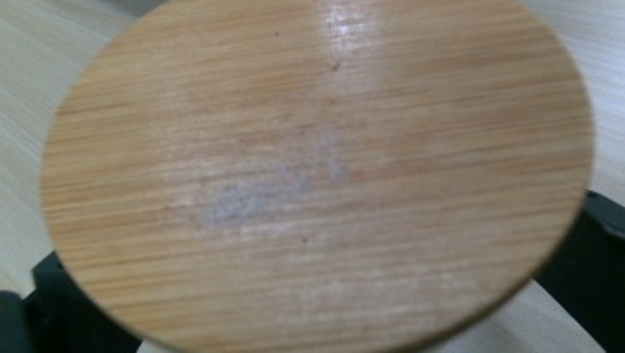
Question: I want to know how far point x=228, y=170 is from the camera. Answer in mm.
Answer: Close to 60 millimeters.

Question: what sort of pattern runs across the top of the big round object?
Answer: it has streaky wood grain lines running across it.

Question: Say the depth of the honey-coloured bamboo lid at pixel x=315, y=152. Answer in mm.
Answer: Maybe 60 millimeters.

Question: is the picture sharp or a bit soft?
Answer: it's a bit soft and blurry overall.

Question: Find the depth of point x=618, y=71. Answer in mm.
Answer: Roughly 192 millimeters from the viewpoint.

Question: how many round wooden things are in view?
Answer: there's just one.

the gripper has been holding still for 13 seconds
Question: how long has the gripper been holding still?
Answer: it's been holding still for 13 seconds.

